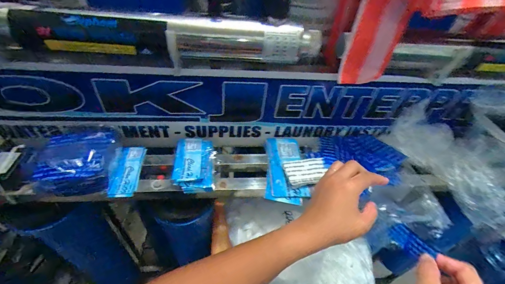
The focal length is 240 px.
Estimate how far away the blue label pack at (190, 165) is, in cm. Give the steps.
Endpoints: (193, 138), (193, 193)
Real span: about 9.8 cm
Span in the image = 193 - 138 = 55 px
Depth = focal length * real span / span in the image = 240 * 9.8 / 55 = 42.8 cm
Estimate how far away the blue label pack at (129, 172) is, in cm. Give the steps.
Endpoints: (131, 147), (118, 197)
Real span: about 8.8 cm
Span in the image = sqrt((131 - 118)^2 + (197 - 147)^2) = 52 px
Depth = focal length * real span / span in the image = 240 * 8.8 / 52 = 40.6 cm
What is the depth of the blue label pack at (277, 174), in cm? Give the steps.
Endpoints: (287, 138), (287, 203)
Real span: about 12.3 cm
Span in the image = 203 - 138 = 65 px
Depth = focal length * real span / span in the image = 240 * 12.3 / 65 = 45.4 cm
